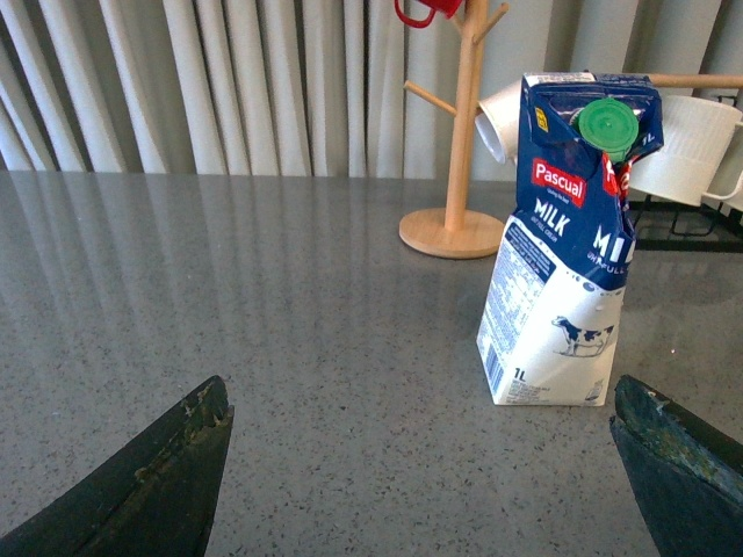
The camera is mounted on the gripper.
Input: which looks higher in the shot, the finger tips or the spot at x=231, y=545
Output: the finger tips
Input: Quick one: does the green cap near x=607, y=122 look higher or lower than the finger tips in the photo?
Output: higher
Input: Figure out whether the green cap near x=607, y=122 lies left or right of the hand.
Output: right
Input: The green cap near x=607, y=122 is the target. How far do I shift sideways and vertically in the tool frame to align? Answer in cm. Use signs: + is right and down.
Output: [10.9, -2.5]
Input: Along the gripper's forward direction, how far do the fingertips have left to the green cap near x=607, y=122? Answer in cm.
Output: 16.2
